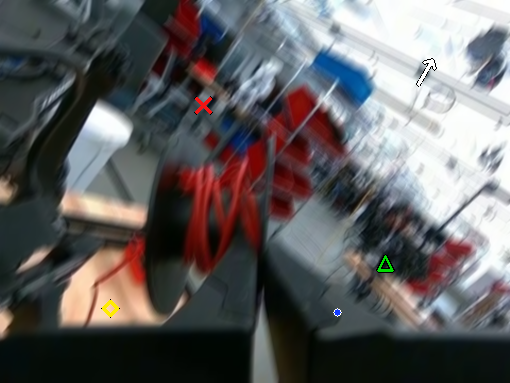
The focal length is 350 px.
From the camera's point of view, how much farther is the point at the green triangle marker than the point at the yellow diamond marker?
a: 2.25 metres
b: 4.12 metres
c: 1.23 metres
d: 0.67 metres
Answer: a: 2.25 metres
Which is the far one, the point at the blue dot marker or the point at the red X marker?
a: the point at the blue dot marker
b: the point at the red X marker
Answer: b: the point at the red X marker
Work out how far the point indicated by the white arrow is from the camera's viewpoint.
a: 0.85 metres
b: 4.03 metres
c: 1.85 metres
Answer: b: 4.03 metres
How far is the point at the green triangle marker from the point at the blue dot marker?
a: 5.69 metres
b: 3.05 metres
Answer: b: 3.05 metres
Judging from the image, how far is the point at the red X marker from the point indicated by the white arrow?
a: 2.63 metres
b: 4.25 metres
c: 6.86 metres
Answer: a: 2.63 metres
